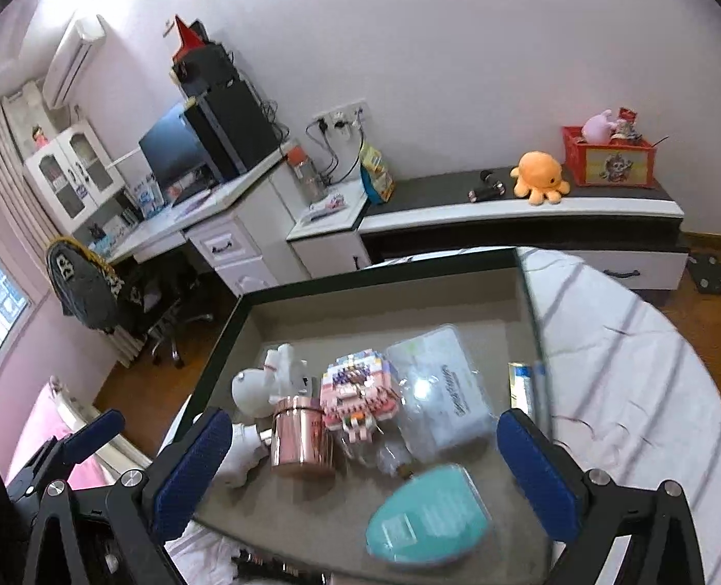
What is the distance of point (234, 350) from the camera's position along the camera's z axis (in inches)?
12.02

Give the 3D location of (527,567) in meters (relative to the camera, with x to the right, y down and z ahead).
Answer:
(0.096, 0.154, 0.110)

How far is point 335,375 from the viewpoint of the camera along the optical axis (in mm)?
207

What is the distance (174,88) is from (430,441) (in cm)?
183.5

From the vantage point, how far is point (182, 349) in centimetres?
177.0

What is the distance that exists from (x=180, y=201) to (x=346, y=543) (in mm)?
1713

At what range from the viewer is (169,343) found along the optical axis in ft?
6.173

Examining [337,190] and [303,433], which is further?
[337,190]

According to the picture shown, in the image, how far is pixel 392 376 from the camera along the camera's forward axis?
19.5cm

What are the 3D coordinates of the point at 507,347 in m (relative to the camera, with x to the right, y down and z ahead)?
(0.117, 0.041, 0.230)

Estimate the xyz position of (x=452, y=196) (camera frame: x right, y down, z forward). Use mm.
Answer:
(321, -344, 1055)

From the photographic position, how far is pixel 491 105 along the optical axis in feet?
3.165

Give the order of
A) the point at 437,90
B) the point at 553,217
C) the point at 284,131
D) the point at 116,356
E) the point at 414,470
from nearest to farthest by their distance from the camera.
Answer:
1. the point at 414,470
2. the point at 553,217
3. the point at 437,90
4. the point at 284,131
5. the point at 116,356

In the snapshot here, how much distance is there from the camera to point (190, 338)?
1830mm

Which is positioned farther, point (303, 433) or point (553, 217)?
point (553, 217)

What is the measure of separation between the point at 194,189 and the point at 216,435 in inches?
64.52

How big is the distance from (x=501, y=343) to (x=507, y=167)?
108.7 centimetres

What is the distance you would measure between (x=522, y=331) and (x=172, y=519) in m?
0.256

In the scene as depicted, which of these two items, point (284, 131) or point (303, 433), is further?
point (284, 131)

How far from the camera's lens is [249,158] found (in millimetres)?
1107

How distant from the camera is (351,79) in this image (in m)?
1.046

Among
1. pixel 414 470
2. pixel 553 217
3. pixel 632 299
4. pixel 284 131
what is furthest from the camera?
pixel 284 131

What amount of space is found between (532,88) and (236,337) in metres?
1.224
